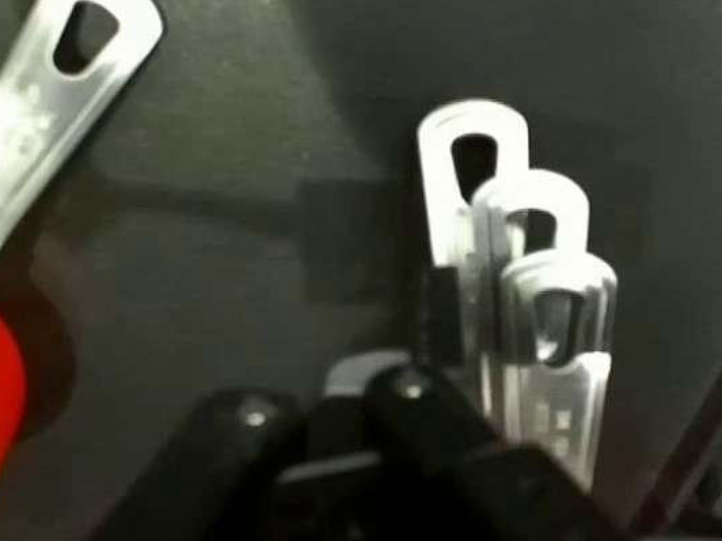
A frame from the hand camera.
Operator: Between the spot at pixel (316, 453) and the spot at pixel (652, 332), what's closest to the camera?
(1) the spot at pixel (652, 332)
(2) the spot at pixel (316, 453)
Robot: (2) the spot at pixel (316, 453)
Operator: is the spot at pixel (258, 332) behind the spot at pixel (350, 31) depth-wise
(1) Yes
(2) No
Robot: (1) Yes
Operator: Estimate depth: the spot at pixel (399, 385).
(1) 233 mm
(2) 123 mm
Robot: (2) 123 mm
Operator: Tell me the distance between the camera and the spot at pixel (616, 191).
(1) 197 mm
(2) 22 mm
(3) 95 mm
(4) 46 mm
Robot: (1) 197 mm
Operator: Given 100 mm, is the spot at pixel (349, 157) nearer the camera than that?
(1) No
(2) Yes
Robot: (1) No
